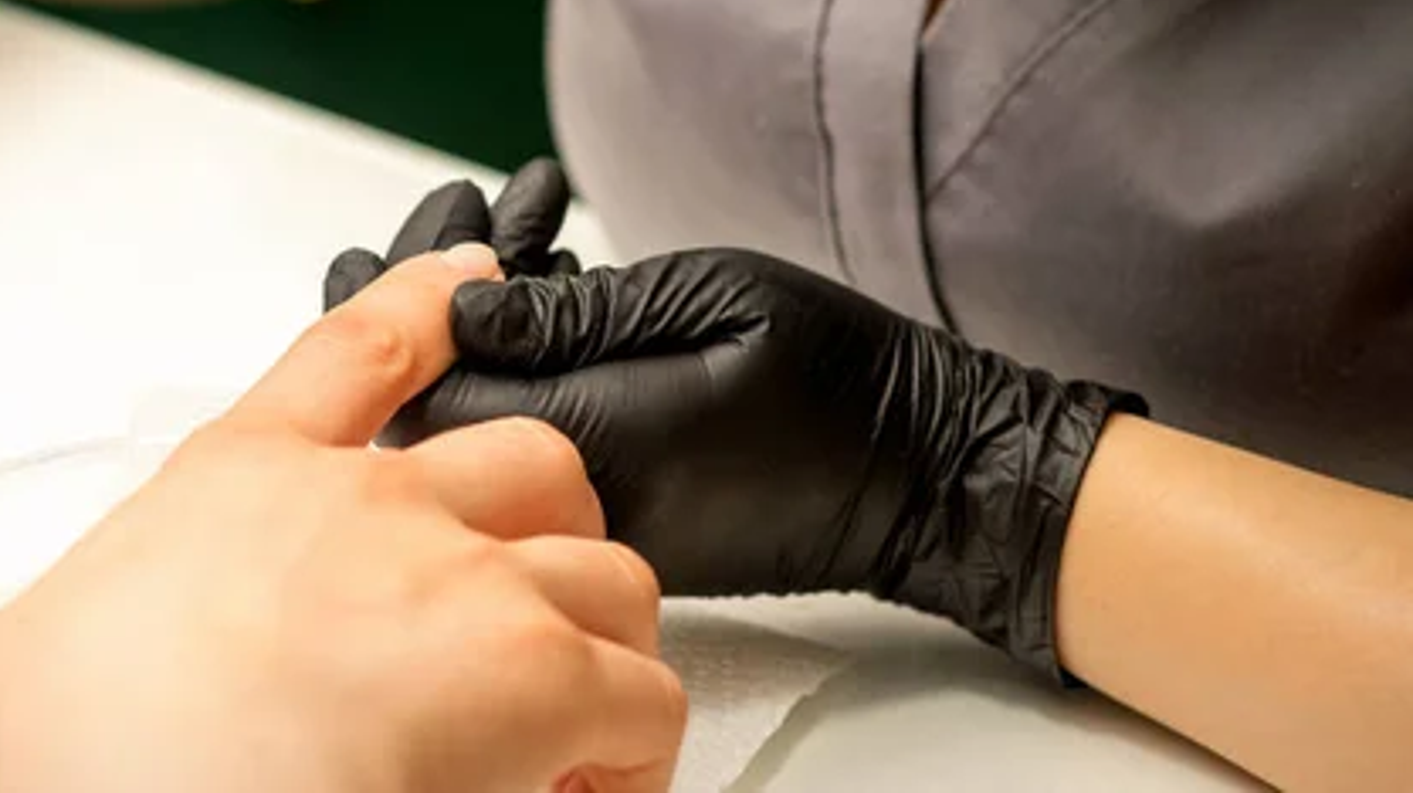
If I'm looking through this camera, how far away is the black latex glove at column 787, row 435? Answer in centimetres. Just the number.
86.0
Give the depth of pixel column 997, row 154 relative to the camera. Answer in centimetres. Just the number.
95.5
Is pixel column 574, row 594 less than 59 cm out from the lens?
No.
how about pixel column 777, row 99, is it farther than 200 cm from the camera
No.
